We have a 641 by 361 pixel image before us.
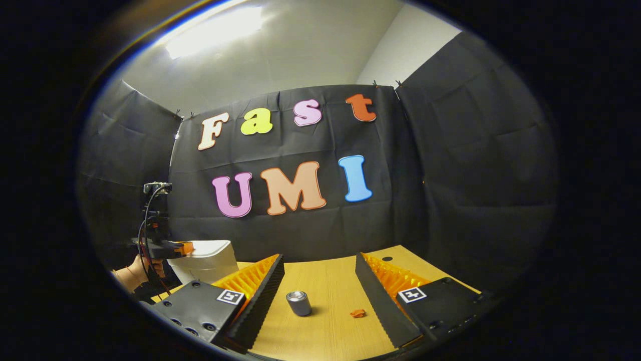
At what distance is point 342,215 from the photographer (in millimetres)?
933

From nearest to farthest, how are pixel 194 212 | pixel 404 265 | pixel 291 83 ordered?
pixel 404 265, pixel 194 212, pixel 291 83

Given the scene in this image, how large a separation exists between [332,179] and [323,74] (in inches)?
93.32

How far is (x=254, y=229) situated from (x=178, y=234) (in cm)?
59.3

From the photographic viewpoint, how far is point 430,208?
2.888 feet

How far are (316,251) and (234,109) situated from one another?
49.90 inches

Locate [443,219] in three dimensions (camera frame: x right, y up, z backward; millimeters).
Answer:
(782, -161, -771)

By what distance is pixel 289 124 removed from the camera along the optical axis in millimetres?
986

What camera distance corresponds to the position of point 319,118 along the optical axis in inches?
39.21

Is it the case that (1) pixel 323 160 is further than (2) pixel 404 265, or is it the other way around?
(1) pixel 323 160

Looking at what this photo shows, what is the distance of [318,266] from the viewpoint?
2.677 feet

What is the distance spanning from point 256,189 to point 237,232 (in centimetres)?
33.2

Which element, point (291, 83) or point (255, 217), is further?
point (291, 83)

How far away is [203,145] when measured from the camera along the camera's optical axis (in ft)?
3.067

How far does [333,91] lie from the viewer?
3.348ft

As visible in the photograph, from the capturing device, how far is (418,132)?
2.929 ft

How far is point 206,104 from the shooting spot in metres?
1.625

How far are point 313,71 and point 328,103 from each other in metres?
1.706

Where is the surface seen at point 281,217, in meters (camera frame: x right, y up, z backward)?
(-0.192, -0.136, -0.936)

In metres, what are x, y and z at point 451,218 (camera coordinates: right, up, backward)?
(0.794, -0.144, -0.708)

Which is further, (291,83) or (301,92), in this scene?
(291,83)

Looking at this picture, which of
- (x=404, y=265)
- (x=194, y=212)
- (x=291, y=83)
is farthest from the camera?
(x=291, y=83)

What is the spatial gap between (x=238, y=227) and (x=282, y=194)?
1.195 ft
